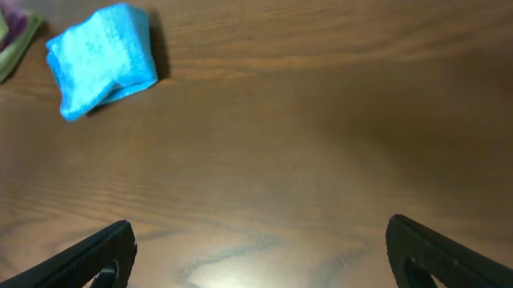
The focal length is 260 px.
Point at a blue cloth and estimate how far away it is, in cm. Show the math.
Pixel: (98, 58)
Opposite edges: (85, 22), (119, 99)
Size in the image = √((119 − 85)² + (99 − 22)²) = 84 px
Actual size ≈ 10.7 cm
Depth = focal length × actual size ÷ size in the image = 260 × 10.7 ÷ 84 = 33.1 cm
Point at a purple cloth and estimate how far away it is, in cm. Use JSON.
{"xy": [14, 16], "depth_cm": 43.6}
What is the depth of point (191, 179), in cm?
29.5
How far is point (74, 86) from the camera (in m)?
0.342
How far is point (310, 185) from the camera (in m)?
0.254
